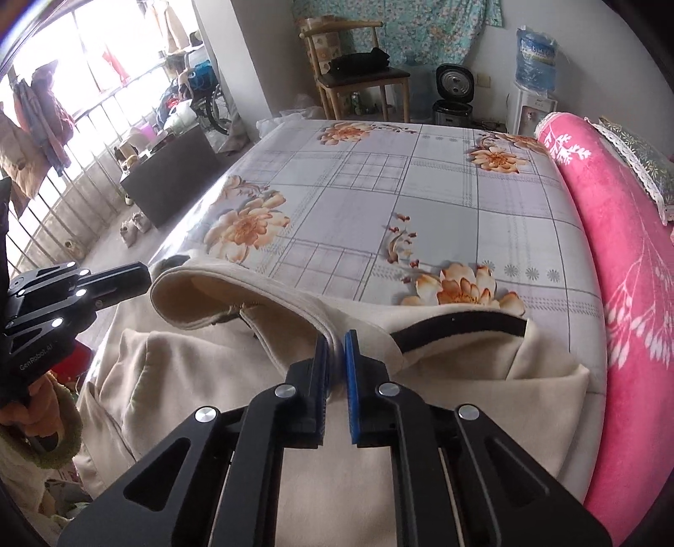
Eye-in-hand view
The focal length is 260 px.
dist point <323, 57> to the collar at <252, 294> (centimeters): 170.7
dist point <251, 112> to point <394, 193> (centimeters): 159.2
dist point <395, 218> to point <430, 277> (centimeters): 8.7
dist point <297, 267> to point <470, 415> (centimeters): 22.4
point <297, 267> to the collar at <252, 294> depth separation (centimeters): 11.5
